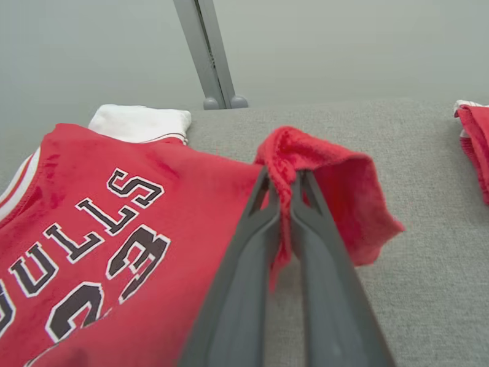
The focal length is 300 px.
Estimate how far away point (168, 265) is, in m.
0.204
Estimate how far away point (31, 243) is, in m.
0.244
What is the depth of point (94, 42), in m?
0.680
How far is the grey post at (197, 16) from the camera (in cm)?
63.2
